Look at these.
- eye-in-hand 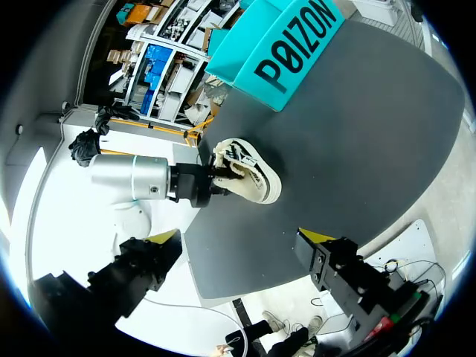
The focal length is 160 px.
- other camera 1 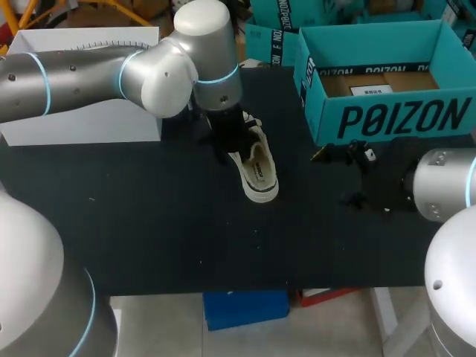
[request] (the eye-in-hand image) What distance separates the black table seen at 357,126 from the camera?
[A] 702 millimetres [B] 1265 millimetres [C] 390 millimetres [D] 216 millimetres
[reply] D
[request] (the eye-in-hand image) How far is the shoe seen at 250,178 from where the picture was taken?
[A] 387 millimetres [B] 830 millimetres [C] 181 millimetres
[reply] A
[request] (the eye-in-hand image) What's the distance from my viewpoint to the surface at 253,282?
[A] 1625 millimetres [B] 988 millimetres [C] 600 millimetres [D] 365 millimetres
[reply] D
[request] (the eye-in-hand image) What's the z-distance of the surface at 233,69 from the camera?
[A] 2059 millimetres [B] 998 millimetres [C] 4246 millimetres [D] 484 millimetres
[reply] D
